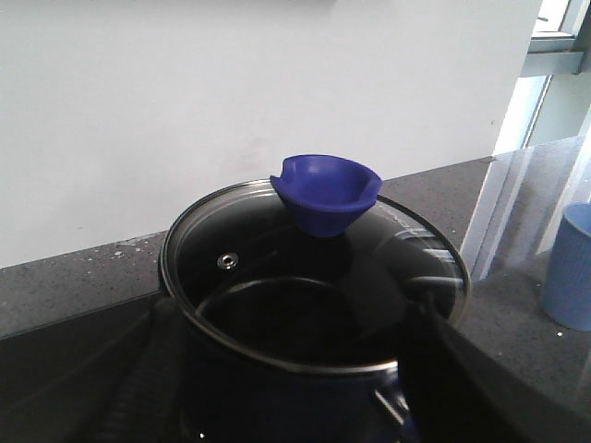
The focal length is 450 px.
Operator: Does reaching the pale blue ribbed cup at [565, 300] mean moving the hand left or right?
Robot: Right.
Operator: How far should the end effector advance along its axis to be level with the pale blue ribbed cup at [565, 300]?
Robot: 28.1cm.
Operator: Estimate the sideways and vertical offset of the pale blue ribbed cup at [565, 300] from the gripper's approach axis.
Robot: 26.4cm right and 17.1cm down.
